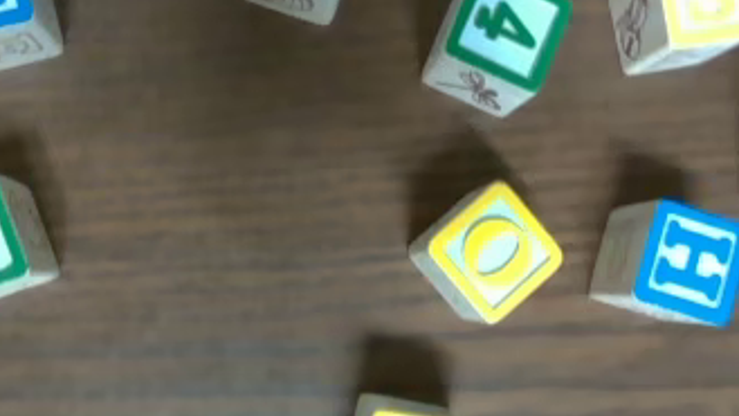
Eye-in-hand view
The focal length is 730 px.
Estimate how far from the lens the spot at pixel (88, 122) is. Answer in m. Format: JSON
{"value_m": 0.223}
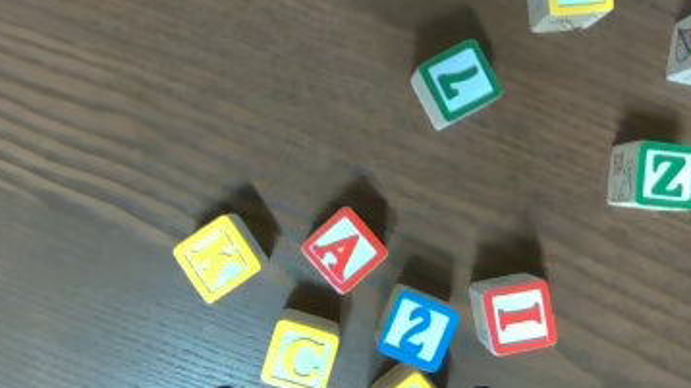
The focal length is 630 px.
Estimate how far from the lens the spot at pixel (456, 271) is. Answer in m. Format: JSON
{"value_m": 0.315}
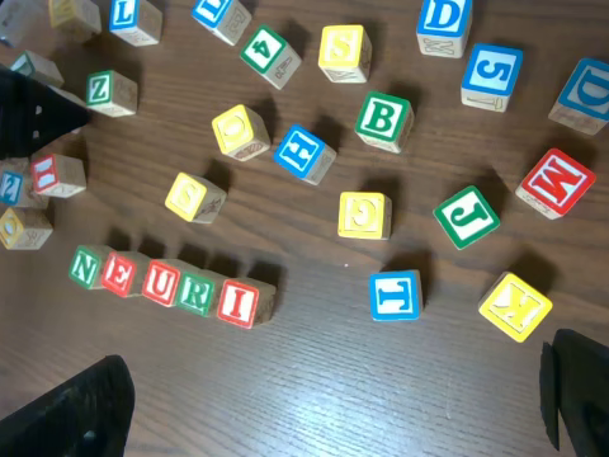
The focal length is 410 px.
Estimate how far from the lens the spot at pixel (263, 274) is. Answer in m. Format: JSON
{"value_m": 0.331}
